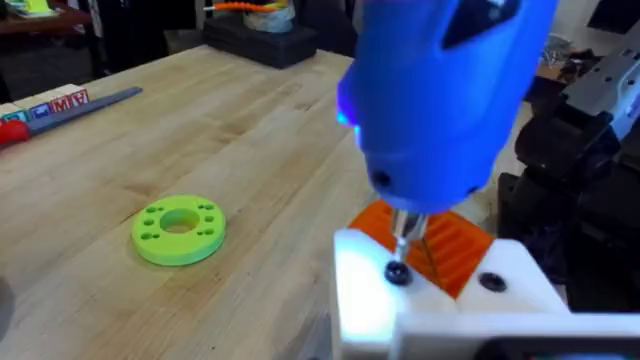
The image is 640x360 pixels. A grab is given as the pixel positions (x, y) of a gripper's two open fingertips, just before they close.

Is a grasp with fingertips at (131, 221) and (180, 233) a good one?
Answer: Yes

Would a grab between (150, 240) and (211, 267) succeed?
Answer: No

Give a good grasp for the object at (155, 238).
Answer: [[179, 283], [180, 228]]

